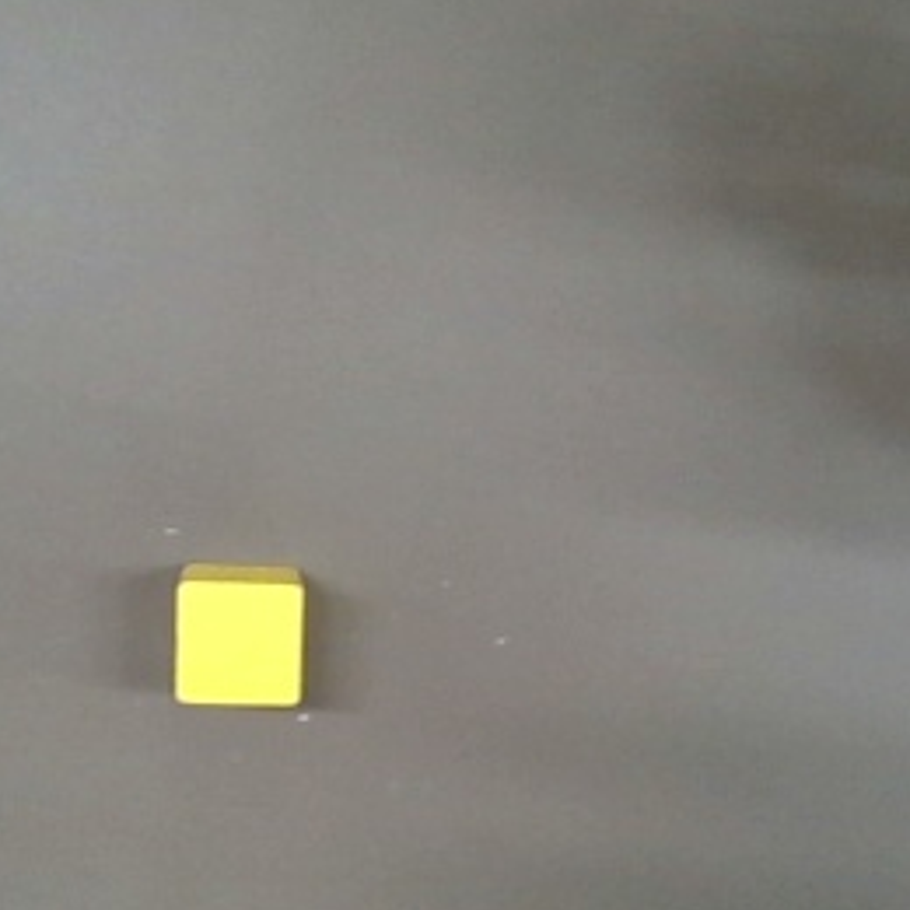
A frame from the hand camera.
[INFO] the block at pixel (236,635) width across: 5 centimeters.
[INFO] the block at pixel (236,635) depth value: 54 centimeters.
